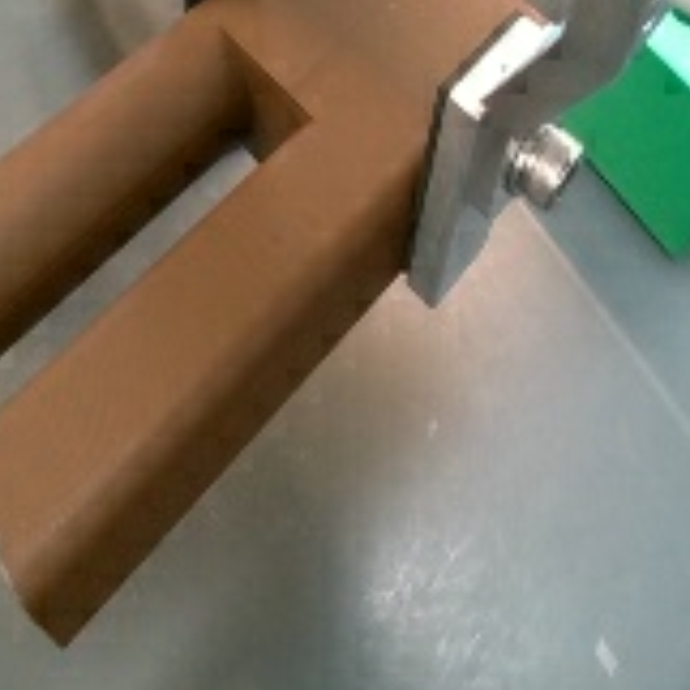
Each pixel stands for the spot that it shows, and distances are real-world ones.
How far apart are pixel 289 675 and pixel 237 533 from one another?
0.113 ft

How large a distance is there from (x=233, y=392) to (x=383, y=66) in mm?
63

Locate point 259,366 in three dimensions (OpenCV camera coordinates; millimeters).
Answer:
(-15, 3, 118)

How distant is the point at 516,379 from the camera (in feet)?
0.795

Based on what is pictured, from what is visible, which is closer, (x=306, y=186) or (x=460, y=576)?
(x=306, y=186)

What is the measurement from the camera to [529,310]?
255 mm

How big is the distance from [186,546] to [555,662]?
0.110m

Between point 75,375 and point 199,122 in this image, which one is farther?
point 199,122

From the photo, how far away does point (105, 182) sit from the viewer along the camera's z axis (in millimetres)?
134

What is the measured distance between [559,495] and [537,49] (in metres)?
0.143

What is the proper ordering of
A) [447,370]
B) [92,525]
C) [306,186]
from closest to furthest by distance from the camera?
[92,525], [306,186], [447,370]

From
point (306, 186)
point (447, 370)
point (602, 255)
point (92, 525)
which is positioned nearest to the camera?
point (92, 525)

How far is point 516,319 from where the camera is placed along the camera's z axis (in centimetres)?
25.3

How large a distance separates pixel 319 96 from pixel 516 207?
0.513ft

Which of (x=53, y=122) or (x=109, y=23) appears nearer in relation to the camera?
(x=53, y=122)

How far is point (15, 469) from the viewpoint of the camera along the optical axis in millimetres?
101

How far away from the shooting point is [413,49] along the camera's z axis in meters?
0.144

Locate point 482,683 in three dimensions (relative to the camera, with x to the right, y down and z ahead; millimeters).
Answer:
(38, 71, 200)

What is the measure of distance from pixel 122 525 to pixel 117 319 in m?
0.026

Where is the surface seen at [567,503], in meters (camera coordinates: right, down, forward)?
(0.070, 0.037, 0.225)

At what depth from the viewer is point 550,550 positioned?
8.58 inches

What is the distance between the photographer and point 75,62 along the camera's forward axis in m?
0.288

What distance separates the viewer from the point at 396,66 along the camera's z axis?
0.463 ft
